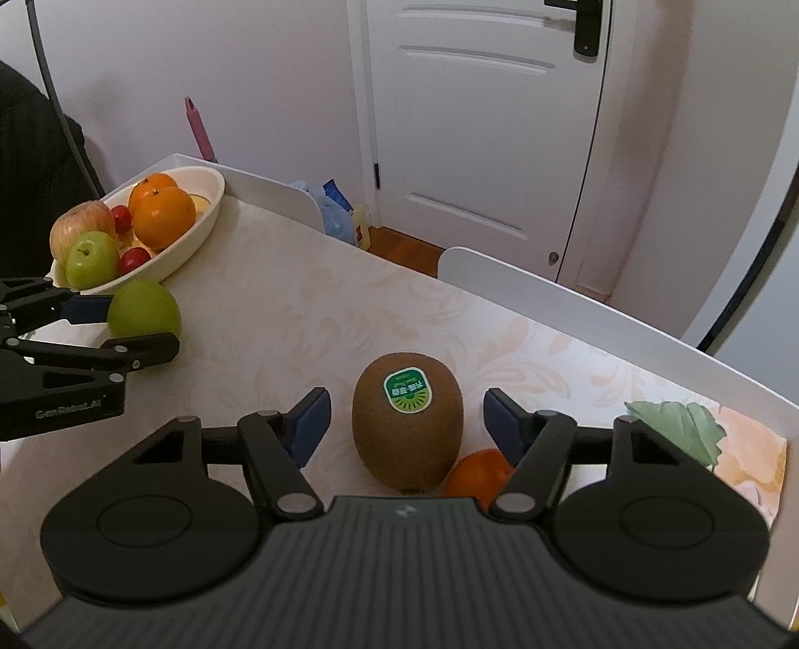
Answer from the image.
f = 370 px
Imagine wiping the image blank with a sideways stroke beginning at the right border. Does the small orange fruit near (156, 181) vanish ahead of the centre point?
Options: no | yes
=> no
Suppose a leash fixed at the camera lets a toy go as far as the small green fruit near (143, 307) at most. Could the toy get to the small orange fruit near (156, 181)?
Options: yes | no
=> no
If a function returns true when its first argument is nearer the camera, does `check(the small green fruit near (143, 307), the small orange fruit near (156, 181))` return true?
Options: yes | no
=> yes
If the robot must leave behind whichever item appears nearer the top of the photo, which of the small green fruit near (143, 307) or the small orange fruit near (156, 181) does it take?
Options: the small orange fruit | the small green fruit
=> the small green fruit
With y pointing up, when moving the mouse from the small green fruit near (143, 307) to the small orange fruit near (156, 181), is the vertical offset negative or positive?
Options: negative | positive
=> positive
